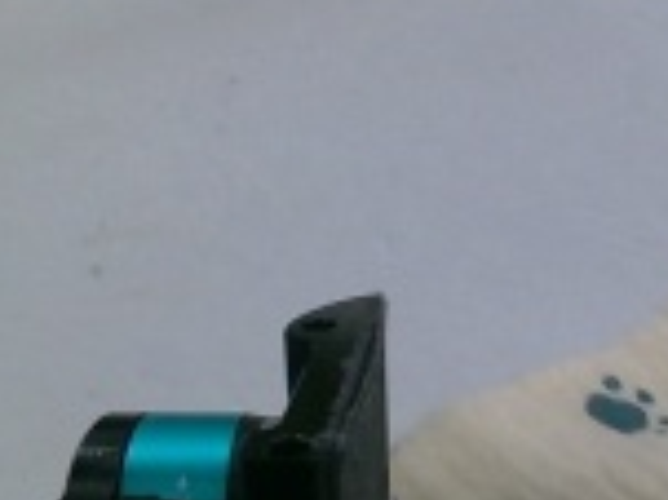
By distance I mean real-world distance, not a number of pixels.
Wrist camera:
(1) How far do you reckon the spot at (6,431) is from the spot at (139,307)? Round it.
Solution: 0.03 m.
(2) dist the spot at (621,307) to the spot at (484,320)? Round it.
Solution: 0.03 m.
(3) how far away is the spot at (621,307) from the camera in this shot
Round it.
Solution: 0.19 m.
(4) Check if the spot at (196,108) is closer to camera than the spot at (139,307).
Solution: No.
